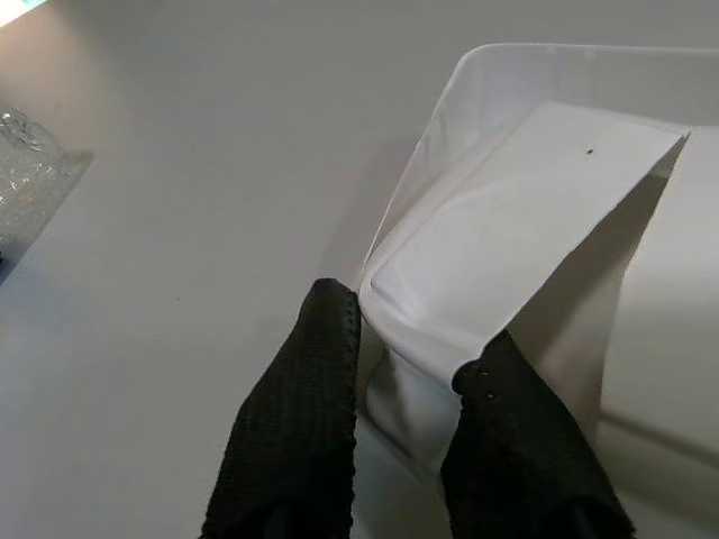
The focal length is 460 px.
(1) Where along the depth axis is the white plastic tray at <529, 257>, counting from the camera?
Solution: approximately 8.1 cm
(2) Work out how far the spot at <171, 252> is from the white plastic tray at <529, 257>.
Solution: approximately 12.7 cm
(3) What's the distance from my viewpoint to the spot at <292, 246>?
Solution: approximately 14.1 cm
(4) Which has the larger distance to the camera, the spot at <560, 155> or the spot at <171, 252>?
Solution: the spot at <171, 252>
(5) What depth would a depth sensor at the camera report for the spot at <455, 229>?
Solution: approximately 9.3 cm
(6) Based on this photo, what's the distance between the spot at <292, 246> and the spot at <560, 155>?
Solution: approximately 7.9 cm
